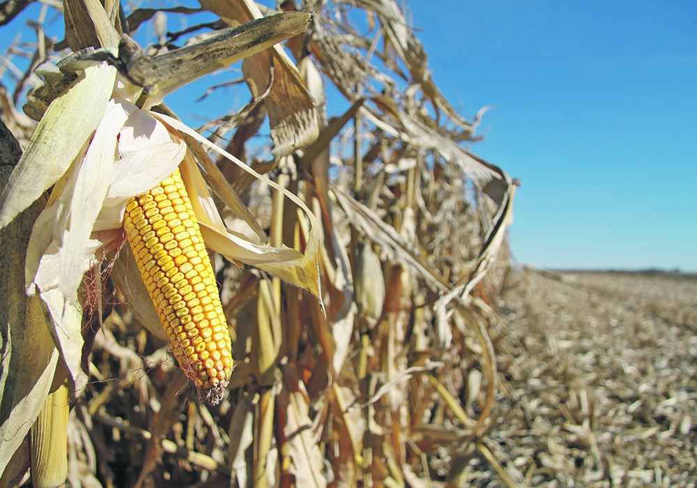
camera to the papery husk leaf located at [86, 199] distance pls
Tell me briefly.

Roughly 0.281 m.

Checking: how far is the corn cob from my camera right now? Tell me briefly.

About 0.308 m from the camera.

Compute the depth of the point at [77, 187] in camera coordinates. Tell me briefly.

0.278 m, roughly.

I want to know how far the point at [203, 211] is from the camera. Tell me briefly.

Depth: 0.371 m.

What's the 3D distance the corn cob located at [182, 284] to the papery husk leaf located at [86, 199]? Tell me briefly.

Somewhere around 0.078 m.

